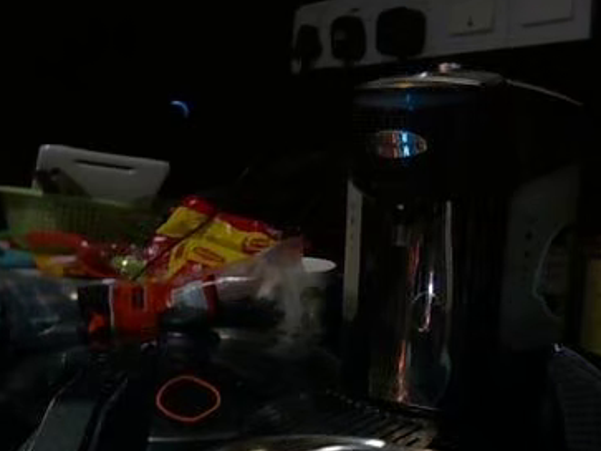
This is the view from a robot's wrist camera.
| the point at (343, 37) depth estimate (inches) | 30.4 |
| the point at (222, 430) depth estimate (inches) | 17.8 |
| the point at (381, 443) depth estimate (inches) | 11.9 |
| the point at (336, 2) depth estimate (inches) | 30.5 |
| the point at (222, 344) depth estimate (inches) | 23.4 |
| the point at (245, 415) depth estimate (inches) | 18.5 |
